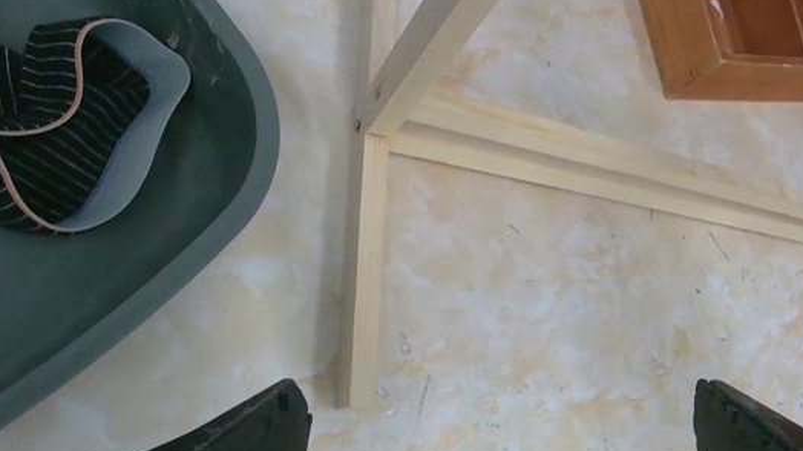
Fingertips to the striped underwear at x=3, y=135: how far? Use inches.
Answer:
7.9 inches
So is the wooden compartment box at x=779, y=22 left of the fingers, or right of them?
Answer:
Right
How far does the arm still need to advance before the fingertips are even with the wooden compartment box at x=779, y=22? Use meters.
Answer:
0.361 meters
